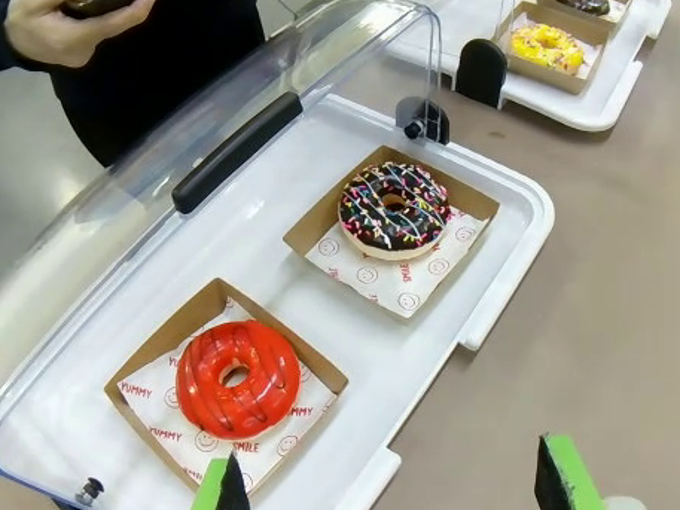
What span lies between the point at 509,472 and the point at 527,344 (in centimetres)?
10.7

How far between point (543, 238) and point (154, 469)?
36.6 centimetres

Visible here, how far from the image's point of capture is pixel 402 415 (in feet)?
1.215

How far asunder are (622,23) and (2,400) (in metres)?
0.839

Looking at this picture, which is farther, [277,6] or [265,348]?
[277,6]

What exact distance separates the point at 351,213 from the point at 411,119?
11.5 cm

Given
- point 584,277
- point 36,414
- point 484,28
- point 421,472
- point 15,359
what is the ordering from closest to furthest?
point 15,359
point 421,472
point 36,414
point 584,277
point 484,28

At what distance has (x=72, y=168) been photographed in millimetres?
1889

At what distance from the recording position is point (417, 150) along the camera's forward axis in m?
0.518

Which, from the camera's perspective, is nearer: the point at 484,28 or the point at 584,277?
the point at 584,277

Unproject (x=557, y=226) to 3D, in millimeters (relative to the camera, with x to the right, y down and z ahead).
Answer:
(203, -29, 477)

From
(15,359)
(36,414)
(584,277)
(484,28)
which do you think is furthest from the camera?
(484,28)

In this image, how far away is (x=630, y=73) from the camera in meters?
0.570

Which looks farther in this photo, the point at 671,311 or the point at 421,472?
the point at 671,311

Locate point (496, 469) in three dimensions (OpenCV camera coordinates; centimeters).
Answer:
(11.3, 15.5, 35.9)

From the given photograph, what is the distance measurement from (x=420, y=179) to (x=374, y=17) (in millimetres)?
148

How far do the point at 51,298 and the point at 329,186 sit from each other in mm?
309

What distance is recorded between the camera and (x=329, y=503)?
1.138 feet

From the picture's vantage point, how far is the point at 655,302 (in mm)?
424

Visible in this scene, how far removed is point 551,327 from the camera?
1.377 ft

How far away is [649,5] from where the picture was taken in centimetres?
69.9

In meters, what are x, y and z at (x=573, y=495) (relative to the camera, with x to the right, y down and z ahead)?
(0.049, 0.051, 0.098)

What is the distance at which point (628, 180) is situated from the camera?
1.656 feet
